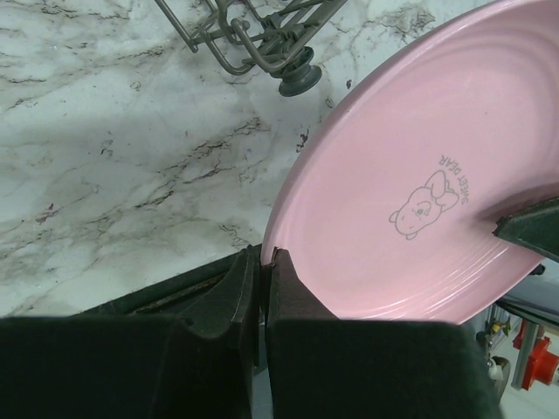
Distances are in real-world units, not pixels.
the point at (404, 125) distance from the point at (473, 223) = 10.9 cm.
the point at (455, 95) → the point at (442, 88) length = 1.1 cm.
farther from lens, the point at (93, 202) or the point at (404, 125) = The point at (93, 202).
